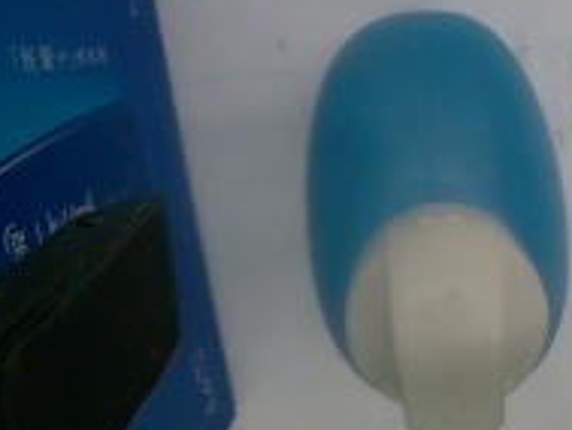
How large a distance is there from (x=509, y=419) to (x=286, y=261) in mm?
134

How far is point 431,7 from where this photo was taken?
10.45 inches

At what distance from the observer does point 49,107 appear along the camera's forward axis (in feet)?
0.659

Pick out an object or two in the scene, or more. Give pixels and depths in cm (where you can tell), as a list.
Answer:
- box (22,119): 18.7 cm
- blue bottle (431,192)

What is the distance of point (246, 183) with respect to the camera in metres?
0.304

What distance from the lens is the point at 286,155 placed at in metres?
0.296

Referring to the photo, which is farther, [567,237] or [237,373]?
[237,373]

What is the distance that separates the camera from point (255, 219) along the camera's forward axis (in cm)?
30.8

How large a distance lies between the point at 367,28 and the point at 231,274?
0.429 ft

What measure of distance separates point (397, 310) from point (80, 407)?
4.8cm

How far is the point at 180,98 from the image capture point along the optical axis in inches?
11.75

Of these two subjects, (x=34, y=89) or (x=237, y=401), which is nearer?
(x=34, y=89)

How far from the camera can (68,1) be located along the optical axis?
0.216 meters

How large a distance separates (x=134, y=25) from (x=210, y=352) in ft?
0.479

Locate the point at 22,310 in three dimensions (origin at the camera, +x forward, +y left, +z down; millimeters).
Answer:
(73, 26, 10)

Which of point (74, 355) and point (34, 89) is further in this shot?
point (34, 89)

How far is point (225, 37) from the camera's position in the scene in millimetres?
287

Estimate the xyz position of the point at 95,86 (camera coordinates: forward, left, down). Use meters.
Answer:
(0.229, 0.061, -0.043)
